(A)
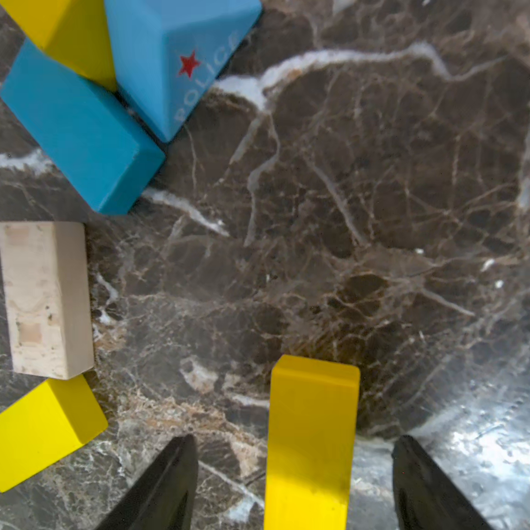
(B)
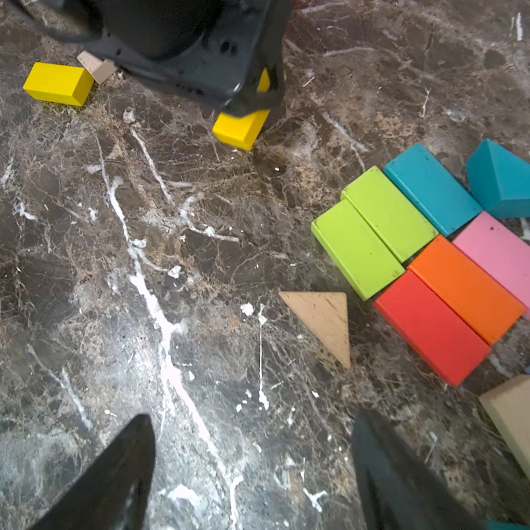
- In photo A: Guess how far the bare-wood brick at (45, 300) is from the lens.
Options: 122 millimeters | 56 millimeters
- 122 millimeters
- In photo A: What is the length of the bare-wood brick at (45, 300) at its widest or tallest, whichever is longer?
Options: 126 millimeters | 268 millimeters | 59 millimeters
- 59 millimeters
